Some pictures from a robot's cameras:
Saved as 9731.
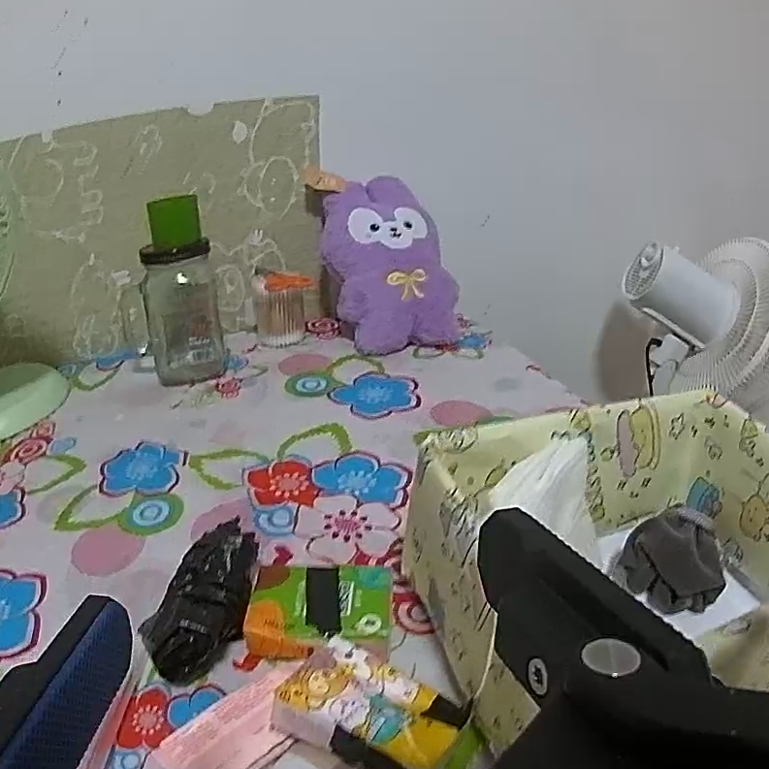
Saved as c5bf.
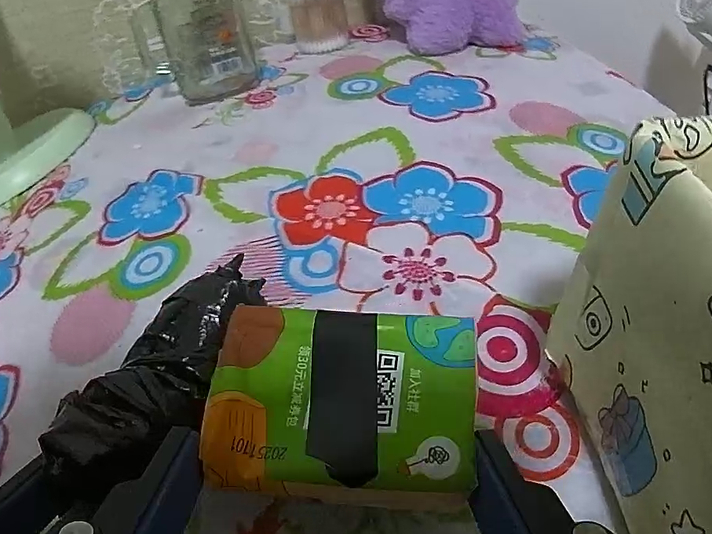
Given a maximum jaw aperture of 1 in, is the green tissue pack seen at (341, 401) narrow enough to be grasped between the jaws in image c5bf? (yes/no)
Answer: No.
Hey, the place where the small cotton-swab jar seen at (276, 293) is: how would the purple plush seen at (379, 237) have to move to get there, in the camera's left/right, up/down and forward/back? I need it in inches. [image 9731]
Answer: Left: 4.4 in; down: 2.4 in; forward: 0.4 in.
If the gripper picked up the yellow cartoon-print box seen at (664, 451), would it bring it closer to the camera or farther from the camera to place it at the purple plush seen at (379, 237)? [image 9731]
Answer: Farther.
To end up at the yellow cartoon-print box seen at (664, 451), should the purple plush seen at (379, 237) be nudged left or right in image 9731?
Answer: Right.
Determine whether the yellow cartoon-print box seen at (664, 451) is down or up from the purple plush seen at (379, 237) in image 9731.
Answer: Down.
